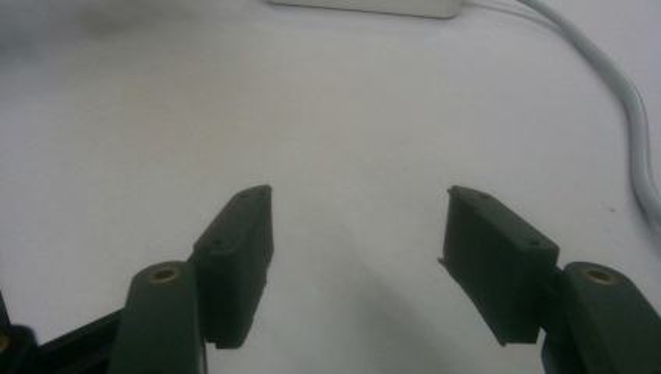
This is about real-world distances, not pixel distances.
Going straight from point (325, 125) to point (445, 329) covers 13 cm.
Between point (538, 123) and point (619, 245), the distance is 8 cm.
Relative to the camera, point (445, 329) sits at a depth of 14 cm.
